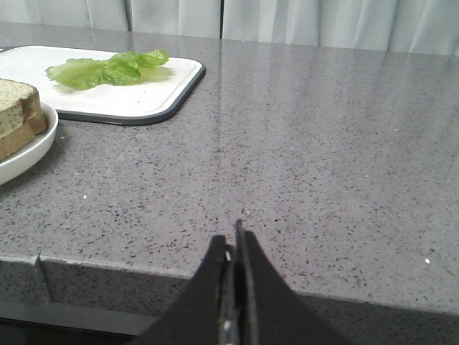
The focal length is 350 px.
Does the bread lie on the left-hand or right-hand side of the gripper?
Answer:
Left.
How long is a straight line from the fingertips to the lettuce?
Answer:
Around 14.8 inches.
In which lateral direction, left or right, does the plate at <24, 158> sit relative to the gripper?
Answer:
Left.
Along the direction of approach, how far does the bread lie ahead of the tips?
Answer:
Around 7.4 inches.
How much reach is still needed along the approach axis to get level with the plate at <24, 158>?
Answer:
Around 5.6 inches.
